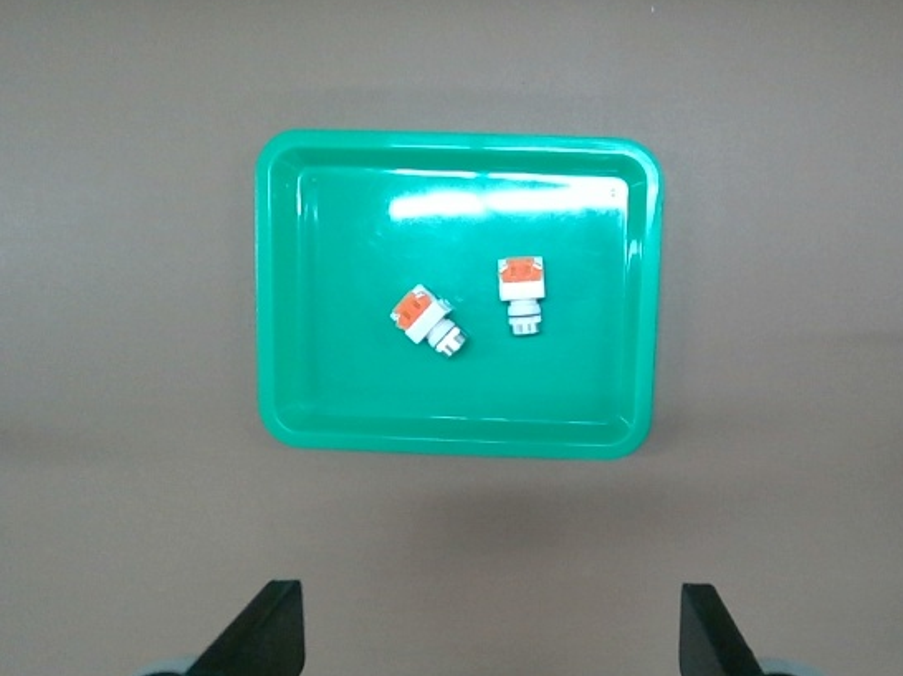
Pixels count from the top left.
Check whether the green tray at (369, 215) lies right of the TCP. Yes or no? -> no
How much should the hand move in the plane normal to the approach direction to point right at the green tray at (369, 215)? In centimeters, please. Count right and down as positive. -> [-13.2, -14.8]
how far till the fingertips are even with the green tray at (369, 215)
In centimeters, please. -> 40.1
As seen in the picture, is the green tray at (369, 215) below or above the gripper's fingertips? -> above
